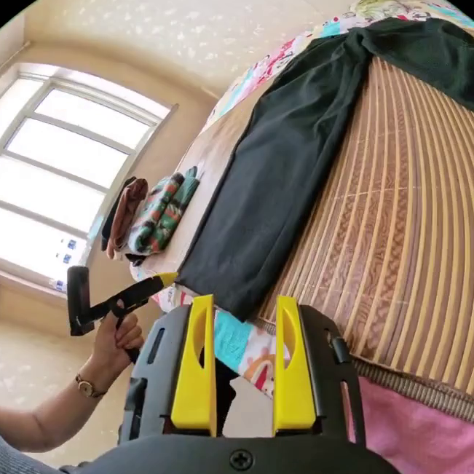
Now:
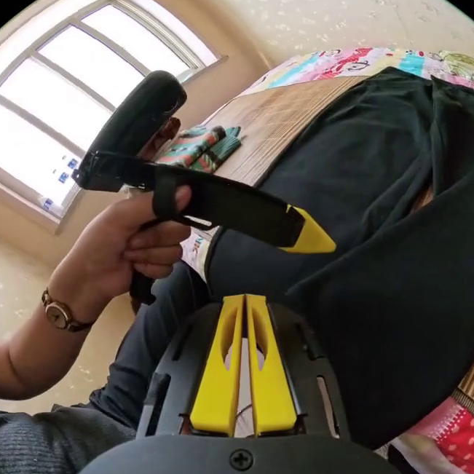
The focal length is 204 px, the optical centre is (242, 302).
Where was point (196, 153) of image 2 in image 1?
[161, 206]
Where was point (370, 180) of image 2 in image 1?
[310, 159]
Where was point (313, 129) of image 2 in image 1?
[251, 137]
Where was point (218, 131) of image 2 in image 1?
[177, 177]
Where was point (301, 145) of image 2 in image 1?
[243, 158]
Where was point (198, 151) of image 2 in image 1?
[162, 204]
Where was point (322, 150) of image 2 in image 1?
[260, 153]
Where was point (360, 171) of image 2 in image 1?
[298, 154]
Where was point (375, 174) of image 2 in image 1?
[314, 149]
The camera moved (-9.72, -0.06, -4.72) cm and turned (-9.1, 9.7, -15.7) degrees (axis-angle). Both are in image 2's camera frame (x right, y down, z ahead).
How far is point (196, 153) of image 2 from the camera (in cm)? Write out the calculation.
In image 1: (161, 206)
Lens distortion: too large to triangulate
Depth by eye: about 50.7 cm
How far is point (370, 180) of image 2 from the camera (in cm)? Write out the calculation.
In image 1: (310, 159)
Lens distortion: too large to triangulate
Depth by eye: about 25.0 cm
